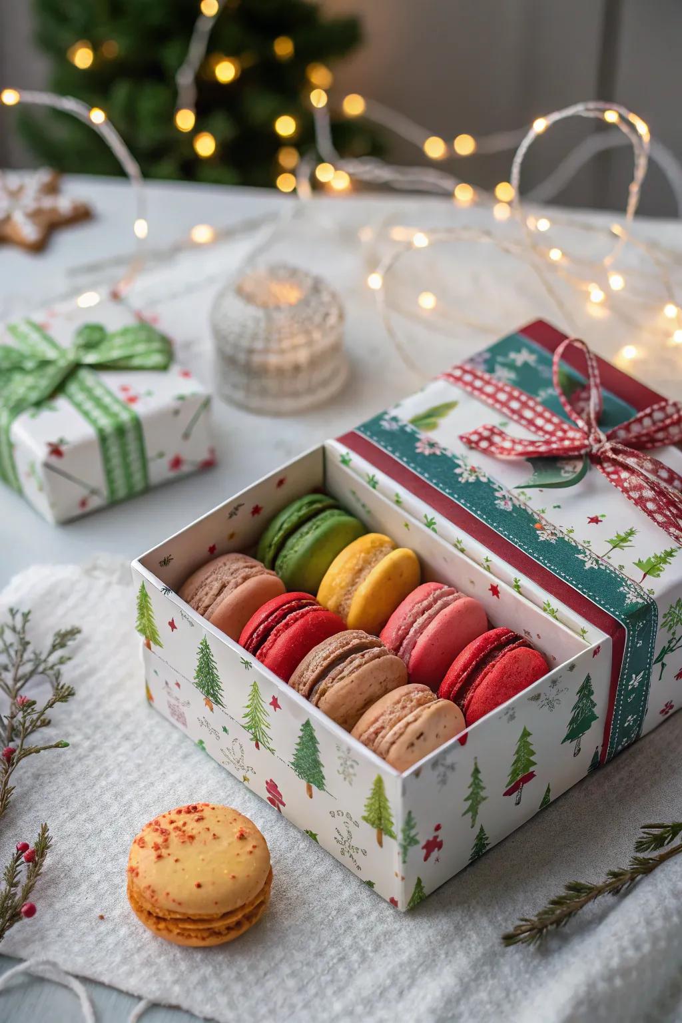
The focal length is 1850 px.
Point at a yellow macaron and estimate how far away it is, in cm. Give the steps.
Pixel: (200, 875)
Edge pixels: (131, 906), (266, 843)
Size in pixels = √((266 − 131)² + (906 − 843)²) = 149 px
Actual size ≈ 4.9 cm
Distance = focal length × actual size ÷ size in pixels = 1850 × 4.9 ÷ 149 = 60.8 cm
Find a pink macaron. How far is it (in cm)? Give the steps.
Pixel: (492, 672)
Edge pixels: (444, 698), (533, 647)
Size in pixels = √((533 − 444)² + (698 − 647)²) = 103 px
Actual size ≈ 3.5 cm
Distance = focal length × actual size ÷ size in pixels = 1850 × 3.5 ÷ 103 = 62.9 cm
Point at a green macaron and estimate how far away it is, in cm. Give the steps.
Pixel: (307, 540)
Edge pixels: (275, 571), (341, 509)
Size in pixels = √((341 − 275)² + (571 − 509)²) = 91 px
Actual size ≈ 3.4 cm
Distance = focal length × actual size ÷ size in pixels = 1850 × 3.4 ÷ 91 = 69.1 cm
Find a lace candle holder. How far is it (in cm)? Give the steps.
Pixel: (278, 340)
Edge pixels: (267, 266), (290, 412)
Size in pixels = √((290 − 267)² + (412 − 266)²) = 148 px
Actual size ≈ 6.4 cm
Distance = focal length × actual size ÷ size in pixels = 1850 × 6.4 ÷ 148 = 80.0 cm
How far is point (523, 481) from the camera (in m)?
0.69
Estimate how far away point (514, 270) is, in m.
0.89
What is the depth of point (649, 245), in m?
0.88
